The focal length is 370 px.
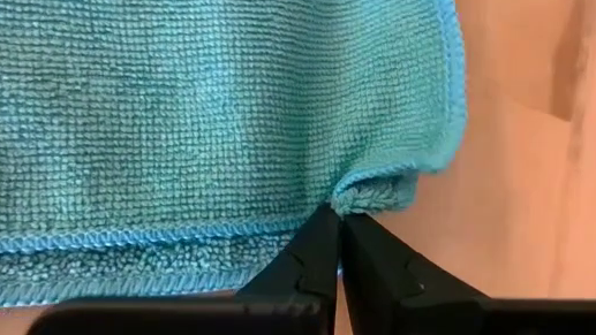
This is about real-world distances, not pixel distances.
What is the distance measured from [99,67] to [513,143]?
0.142 meters

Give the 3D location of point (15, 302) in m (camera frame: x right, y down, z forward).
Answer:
(-0.065, 0.031, 0.089)

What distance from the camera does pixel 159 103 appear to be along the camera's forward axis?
96 mm

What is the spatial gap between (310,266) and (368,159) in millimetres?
41

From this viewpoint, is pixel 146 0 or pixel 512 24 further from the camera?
pixel 512 24

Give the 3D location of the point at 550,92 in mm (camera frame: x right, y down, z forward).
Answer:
(103, -31, 147)

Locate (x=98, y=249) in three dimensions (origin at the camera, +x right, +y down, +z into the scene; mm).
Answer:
(-49, 20, 94)

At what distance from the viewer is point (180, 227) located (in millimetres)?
95

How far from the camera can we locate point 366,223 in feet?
0.295

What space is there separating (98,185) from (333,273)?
0.061 metres

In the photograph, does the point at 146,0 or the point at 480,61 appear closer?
the point at 146,0

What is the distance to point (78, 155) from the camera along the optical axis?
90mm

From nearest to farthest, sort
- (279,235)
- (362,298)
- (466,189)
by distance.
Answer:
(362,298)
(279,235)
(466,189)

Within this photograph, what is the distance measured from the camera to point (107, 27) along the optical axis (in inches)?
3.69

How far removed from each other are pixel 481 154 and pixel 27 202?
14.0cm

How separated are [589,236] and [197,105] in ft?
0.532

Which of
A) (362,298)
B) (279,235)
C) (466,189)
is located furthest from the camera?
(466,189)

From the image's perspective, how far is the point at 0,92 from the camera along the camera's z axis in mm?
87

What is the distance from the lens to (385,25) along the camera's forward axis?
0.109m

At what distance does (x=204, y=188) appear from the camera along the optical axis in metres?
0.096

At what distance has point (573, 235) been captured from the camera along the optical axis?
14.7 centimetres

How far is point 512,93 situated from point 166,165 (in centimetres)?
12.9

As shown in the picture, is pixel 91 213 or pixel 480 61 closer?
pixel 91 213
